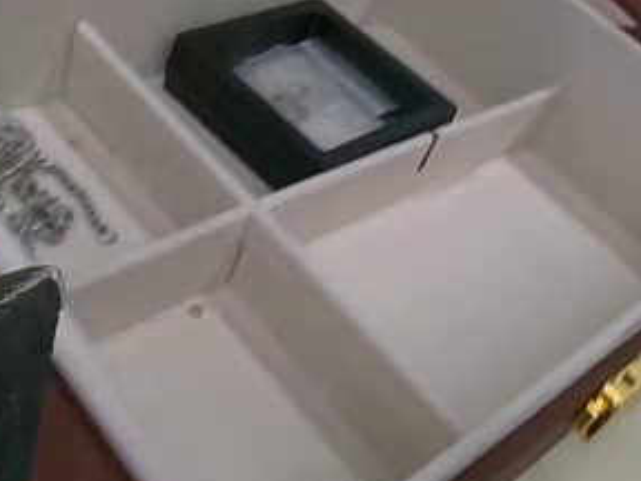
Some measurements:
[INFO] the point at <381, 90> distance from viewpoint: 28.9 cm
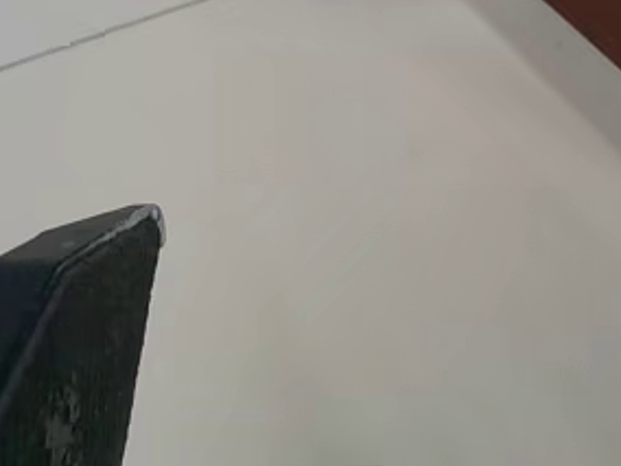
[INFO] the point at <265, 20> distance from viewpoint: 26.0 cm
